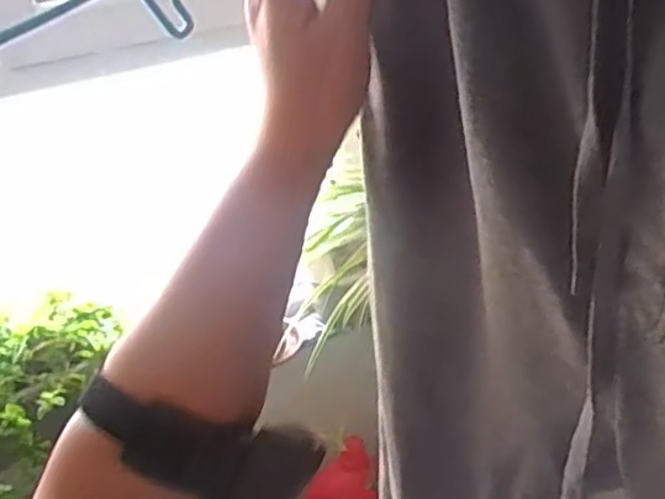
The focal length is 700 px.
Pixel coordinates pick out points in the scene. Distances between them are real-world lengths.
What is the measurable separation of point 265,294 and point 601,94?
0.183 meters

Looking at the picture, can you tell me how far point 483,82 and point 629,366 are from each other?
0.528 ft

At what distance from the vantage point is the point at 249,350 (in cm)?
35.7

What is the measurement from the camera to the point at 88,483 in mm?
330

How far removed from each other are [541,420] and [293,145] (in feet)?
0.732

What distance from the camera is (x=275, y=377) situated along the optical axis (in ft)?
4.402

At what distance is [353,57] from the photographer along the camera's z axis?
334mm

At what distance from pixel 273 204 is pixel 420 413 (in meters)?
0.215

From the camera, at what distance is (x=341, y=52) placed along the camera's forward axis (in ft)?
1.079

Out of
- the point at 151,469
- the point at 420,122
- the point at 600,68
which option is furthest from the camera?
the point at 420,122

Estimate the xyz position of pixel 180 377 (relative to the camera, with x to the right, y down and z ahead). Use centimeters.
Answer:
(-7.2, 6.2, 33.7)

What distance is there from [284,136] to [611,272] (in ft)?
0.556

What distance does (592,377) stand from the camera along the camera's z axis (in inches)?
14.27

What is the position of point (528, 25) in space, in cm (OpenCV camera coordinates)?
(8.9, -9.9, 32.0)

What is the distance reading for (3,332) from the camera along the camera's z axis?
1.180 m

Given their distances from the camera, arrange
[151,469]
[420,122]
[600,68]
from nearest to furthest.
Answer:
[600,68] < [151,469] < [420,122]

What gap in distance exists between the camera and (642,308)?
0.321 metres

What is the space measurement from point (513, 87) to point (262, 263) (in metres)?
0.148

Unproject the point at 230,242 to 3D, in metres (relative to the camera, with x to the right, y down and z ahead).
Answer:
(-0.049, -0.002, 0.349)

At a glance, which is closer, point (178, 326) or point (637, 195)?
point (637, 195)

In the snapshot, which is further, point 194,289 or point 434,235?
point 434,235

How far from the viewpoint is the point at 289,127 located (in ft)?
1.107

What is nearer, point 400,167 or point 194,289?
point 194,289
